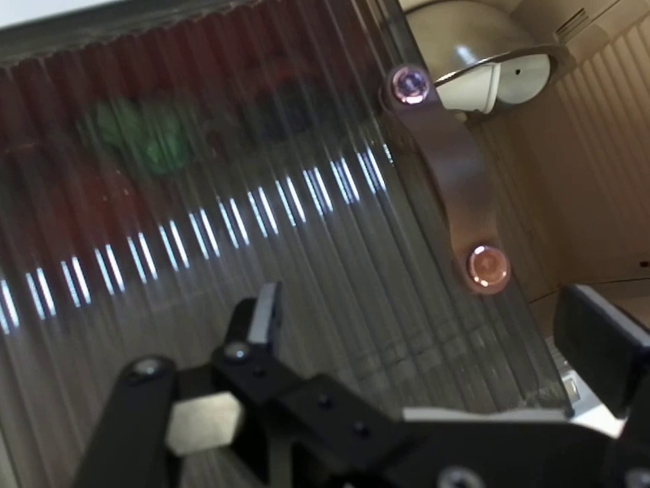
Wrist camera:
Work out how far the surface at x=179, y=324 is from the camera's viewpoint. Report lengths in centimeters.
About 17.6 centimeters

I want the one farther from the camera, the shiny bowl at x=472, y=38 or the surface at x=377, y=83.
The shiny bowl at x=472, y=38

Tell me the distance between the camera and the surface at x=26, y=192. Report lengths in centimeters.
About 17.5 centimeters

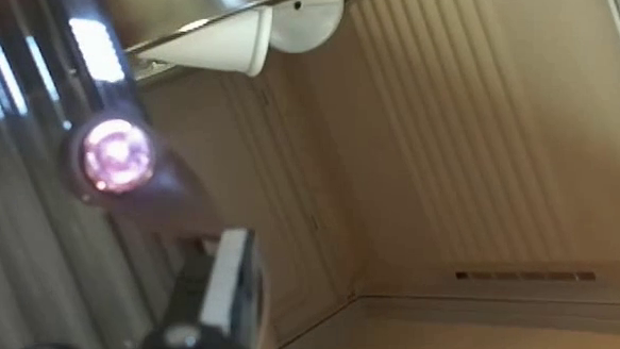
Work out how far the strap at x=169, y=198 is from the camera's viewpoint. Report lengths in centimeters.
About 16.5 centimeters

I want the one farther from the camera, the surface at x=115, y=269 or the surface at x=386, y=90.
The surface at x=386, y=90

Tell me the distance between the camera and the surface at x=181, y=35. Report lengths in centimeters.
About 30.0 centimeters

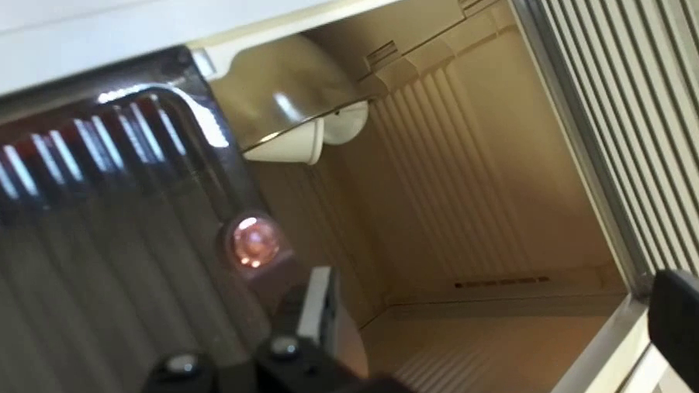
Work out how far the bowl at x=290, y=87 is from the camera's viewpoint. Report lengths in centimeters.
About 33.8 centimeters

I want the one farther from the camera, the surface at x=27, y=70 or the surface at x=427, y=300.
The surface at x=427, y=300

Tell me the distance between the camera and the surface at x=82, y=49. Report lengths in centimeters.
About 17.1 centimeters

